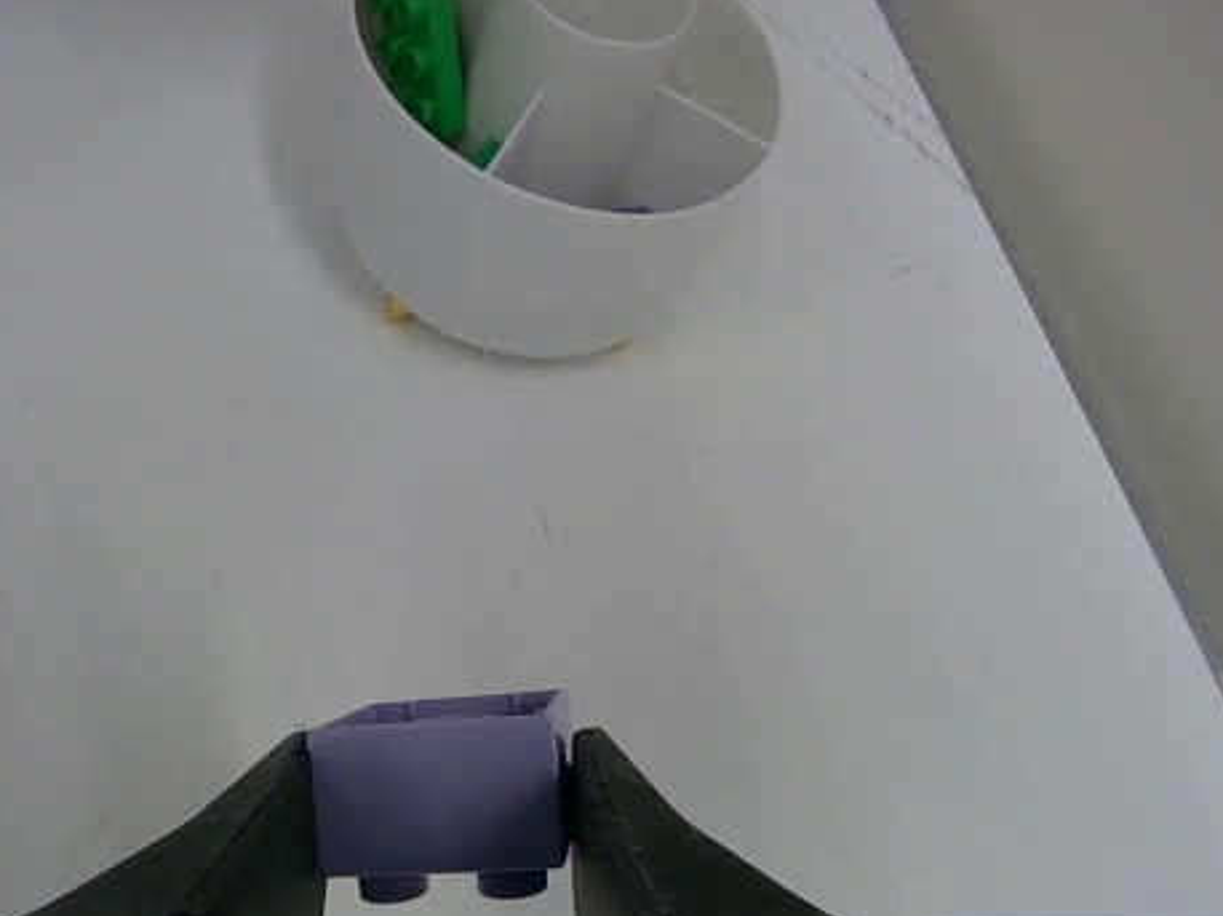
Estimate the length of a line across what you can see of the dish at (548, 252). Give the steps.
True size ~ 14.4 cm
Opposite edges: (329, 165), (759, 165)
Apparent size = 759 - 329 = 430 px
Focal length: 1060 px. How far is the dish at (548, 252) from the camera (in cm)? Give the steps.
Distance from the camera = focal length * true size / apparent size = 1060 * 14.4 / 430 = 35.5 cm
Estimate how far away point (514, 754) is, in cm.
12.9
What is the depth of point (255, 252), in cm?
39.2
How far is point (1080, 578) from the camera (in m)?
0.436
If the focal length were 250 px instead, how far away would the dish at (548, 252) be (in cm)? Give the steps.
Distance from the camera = focal length * true size / apparent size = 250 * 14.4 / 430 = 8.4 cm
